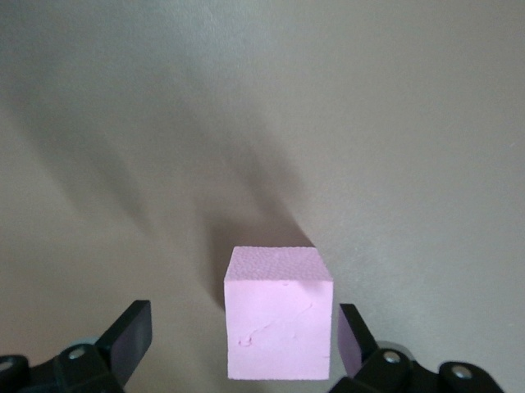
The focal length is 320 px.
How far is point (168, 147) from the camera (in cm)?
21.6
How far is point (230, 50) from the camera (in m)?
0.205
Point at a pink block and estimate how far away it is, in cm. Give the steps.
Location: (277, 286)
Edge pixels: (225, 313), (330, 313)
Size in the image = 330 - 225 = 105 px
True size: about 5.8 cm
Depth = focal length * true size / size in the image = 320 * 5.8 / 105 = 17.7 cm
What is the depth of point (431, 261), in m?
0.231
